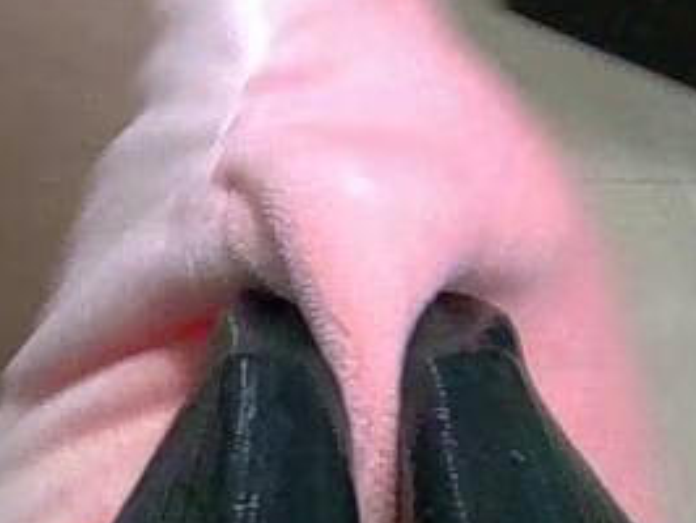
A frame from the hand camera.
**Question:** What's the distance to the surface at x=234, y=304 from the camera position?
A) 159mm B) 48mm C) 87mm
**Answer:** C) 87mm

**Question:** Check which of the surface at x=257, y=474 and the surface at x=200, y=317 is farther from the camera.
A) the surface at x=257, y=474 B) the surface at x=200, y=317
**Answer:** B) the surface at x=200, y=317

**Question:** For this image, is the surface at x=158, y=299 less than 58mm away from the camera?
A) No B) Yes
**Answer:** A) No

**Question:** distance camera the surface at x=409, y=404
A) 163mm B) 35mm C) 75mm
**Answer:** C) 75mm

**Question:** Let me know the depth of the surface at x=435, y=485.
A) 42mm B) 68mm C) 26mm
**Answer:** B) 68mm

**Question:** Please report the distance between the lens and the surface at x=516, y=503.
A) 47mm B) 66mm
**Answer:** B) 66mm

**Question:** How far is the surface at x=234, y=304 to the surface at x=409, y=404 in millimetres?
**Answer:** 19mm

